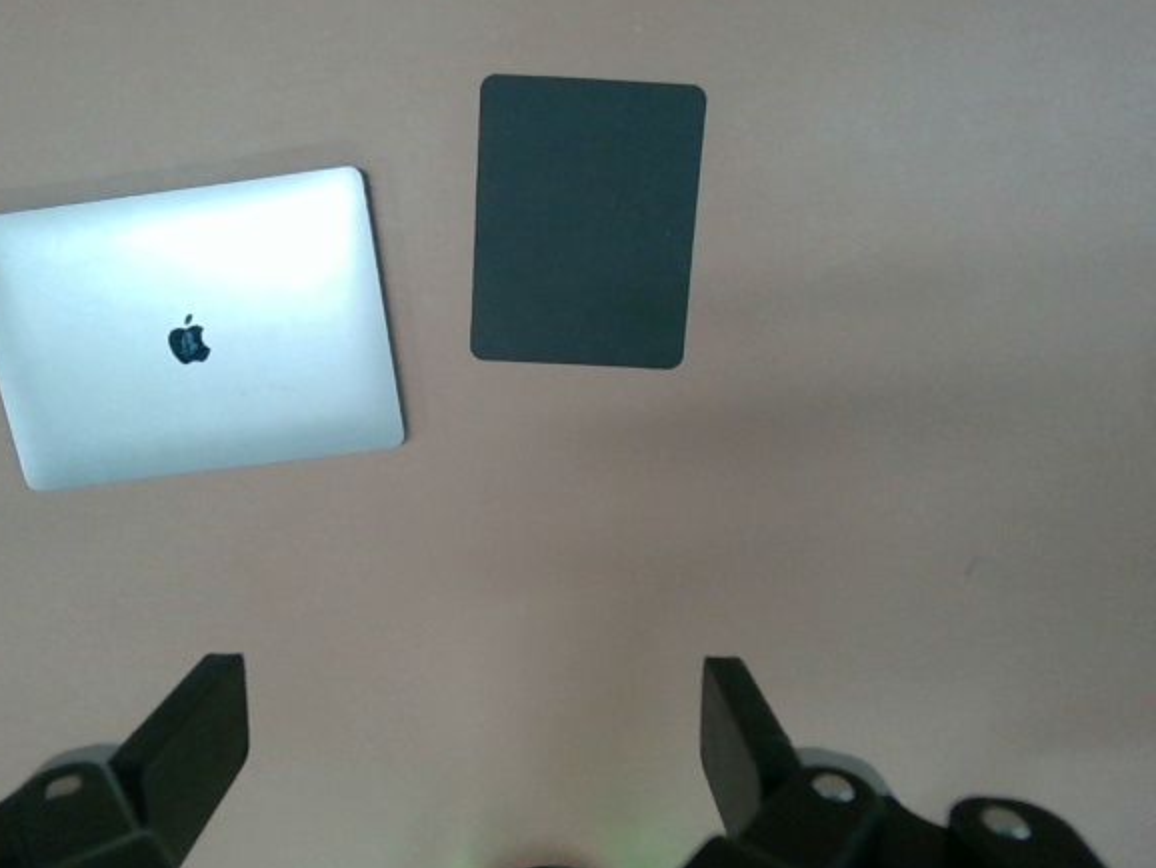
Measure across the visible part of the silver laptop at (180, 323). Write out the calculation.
Real size ≈ 21.2 cm
Edge pixels: (162, 192), (200, 469)
Size in the image = √((200 − 162)² + (469 − 192)²) = 280 px
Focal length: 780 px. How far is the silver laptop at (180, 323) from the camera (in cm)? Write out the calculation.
Depth = focal length × real size ÷ size in the image = 780 × 21.2 ÷ 280 = 59.1 cm
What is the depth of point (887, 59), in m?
0.559
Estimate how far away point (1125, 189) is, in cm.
58.0
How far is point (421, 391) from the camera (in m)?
0.606
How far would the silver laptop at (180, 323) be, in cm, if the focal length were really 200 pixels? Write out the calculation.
Depth = focal length × real size ÷ size in the image = 200 × 21.2 ÷ 280 = 15.1 cm
